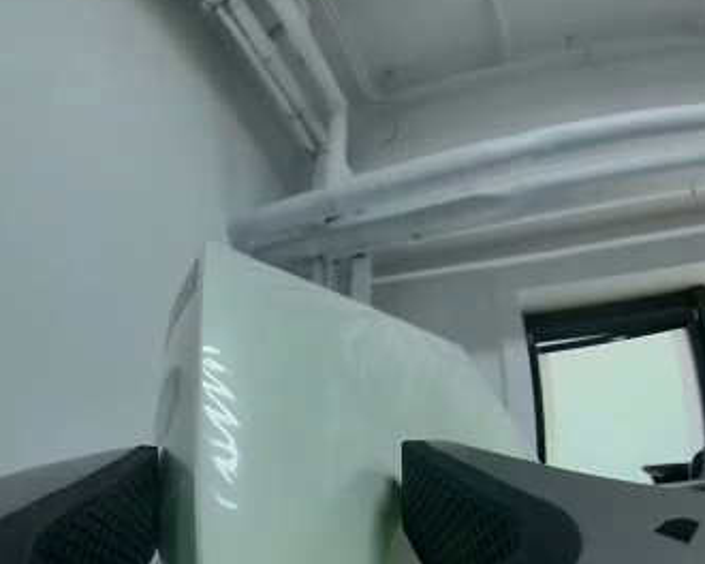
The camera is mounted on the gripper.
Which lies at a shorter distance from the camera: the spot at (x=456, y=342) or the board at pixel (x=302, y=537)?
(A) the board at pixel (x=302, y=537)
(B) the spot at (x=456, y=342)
(A)
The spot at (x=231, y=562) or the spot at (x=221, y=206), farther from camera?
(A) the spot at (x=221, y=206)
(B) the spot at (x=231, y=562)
(A)
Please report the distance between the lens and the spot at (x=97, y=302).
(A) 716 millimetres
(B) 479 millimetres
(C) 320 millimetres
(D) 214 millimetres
(A)
